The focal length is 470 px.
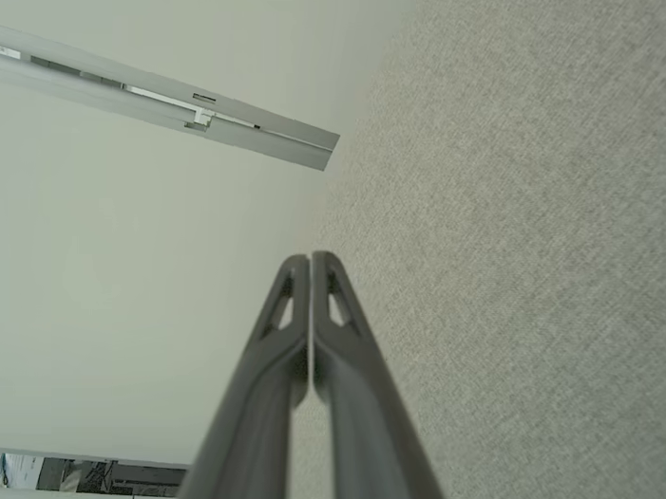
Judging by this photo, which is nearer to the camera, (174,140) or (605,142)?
(605,142)

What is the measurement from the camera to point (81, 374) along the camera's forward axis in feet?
3.471

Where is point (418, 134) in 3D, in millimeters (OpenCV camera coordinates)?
(52, -70, 288)

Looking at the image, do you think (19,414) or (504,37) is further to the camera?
(19,414)

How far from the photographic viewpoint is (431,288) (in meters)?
0.241

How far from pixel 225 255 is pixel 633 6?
32.32 inches

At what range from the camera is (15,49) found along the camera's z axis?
0.640 metres

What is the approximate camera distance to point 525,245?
194 mm

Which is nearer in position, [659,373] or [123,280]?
[659,373]

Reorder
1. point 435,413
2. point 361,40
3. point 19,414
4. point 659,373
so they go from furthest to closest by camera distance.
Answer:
point 19,414, point 361,40, point 435,413, point 659,373

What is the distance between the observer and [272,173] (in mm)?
828

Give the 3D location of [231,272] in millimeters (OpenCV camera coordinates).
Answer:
(-207, 48, 950)

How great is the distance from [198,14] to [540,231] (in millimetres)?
629

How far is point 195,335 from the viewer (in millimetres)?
1040

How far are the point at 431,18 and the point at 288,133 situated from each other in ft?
1.622

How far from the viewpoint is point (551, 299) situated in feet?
0.586

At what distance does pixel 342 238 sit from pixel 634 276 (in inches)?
8.69

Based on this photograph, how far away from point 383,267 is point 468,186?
0.078 meters

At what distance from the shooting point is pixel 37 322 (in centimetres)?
94.5

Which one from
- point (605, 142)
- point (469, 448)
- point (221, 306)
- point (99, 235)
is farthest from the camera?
point (221, 306)

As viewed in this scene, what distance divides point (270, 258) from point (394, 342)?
2.286 feet

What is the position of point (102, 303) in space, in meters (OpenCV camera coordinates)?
(-0.477, 0.112, 0.942)

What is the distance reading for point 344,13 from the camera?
2.238 ft
